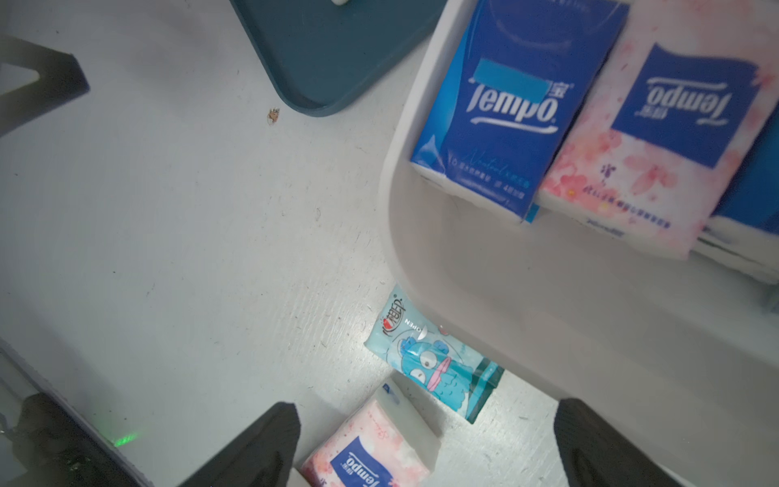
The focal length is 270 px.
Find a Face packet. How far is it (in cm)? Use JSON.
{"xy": [426, 354], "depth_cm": 15.8}
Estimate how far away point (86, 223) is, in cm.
25.1
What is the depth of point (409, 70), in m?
0.163
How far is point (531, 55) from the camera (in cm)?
10.6
